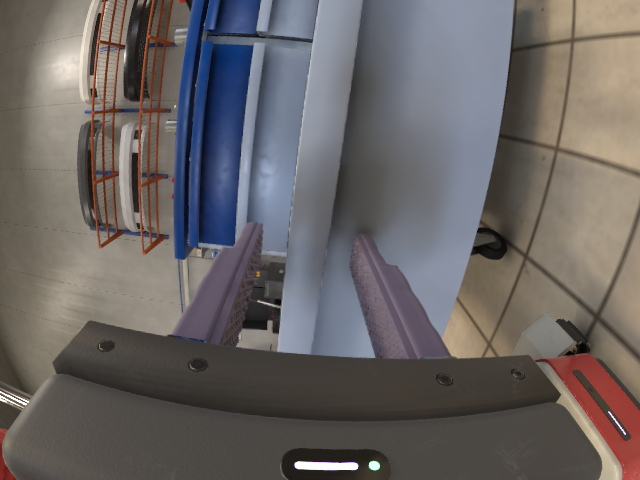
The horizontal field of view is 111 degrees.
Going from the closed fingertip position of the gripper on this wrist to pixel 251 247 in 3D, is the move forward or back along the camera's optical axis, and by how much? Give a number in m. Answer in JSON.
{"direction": "back", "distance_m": 0.045}

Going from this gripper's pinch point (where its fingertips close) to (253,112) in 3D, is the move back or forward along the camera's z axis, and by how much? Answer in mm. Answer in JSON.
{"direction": "forward", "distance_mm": 440}

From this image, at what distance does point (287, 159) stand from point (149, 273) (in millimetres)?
5432

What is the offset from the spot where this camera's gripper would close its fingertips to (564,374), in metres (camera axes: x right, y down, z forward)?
(0.397, 0.210, 0.187)

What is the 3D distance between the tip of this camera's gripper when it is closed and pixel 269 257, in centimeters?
507.5

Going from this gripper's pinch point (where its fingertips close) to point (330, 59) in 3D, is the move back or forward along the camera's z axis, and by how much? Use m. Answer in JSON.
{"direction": "back", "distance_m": 0.048}

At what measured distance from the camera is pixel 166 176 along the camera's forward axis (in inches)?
179.75

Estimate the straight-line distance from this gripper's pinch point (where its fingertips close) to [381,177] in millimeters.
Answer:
67

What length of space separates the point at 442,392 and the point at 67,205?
21.295 feet

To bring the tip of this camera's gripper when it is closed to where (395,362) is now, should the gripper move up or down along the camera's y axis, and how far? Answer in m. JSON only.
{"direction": "down", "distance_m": 0.027}

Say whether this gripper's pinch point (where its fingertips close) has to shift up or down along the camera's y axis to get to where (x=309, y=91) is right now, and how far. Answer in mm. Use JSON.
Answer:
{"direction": "up", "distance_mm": 84}

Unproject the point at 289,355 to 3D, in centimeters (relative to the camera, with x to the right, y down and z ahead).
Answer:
(-0.7, 2.8, 7.6)

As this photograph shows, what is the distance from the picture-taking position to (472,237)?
0.23 meters

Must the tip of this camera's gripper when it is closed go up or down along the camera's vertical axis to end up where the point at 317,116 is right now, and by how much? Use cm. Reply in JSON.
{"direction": "up", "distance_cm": 7.1}

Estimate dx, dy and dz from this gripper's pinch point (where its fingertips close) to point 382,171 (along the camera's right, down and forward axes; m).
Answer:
(0.049, -0.049, 0.005)

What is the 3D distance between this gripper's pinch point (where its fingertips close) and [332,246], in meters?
0.03

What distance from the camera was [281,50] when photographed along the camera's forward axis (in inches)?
24.80

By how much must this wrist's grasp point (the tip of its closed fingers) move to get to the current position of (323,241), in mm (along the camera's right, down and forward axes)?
(10, -3, -12)

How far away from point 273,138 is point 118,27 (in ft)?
16.95

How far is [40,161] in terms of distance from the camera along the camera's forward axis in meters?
4.33
